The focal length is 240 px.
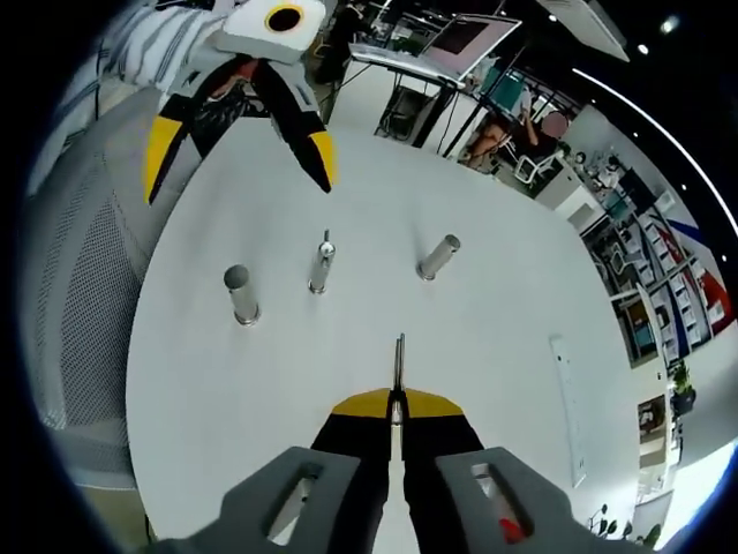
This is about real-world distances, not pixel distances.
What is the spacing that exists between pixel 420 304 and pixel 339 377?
0.12m

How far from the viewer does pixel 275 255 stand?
23.8 cm

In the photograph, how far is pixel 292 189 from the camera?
0.29 meters

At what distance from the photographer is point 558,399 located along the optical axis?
285 millimetres

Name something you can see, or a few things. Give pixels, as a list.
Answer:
- cotter pin (398, 367)

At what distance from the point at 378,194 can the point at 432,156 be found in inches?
9.64

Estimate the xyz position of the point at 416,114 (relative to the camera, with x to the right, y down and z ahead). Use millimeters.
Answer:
(328, -1673, 2012)

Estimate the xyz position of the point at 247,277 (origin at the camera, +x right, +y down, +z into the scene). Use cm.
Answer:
(-9.4, -0.4, 15.0)

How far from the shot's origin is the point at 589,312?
46.9 centimetres

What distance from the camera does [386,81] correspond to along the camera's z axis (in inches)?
53.21

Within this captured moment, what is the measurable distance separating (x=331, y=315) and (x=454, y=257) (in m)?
0.20

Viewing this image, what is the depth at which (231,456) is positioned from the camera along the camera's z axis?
0.13 metres

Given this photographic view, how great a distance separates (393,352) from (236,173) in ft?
1.02

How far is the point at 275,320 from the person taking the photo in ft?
0.67

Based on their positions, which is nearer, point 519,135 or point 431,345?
point 431,345

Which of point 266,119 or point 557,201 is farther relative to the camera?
point 557,201

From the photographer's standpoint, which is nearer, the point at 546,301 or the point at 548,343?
the point at 548,343

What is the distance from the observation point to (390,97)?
1.49 metres
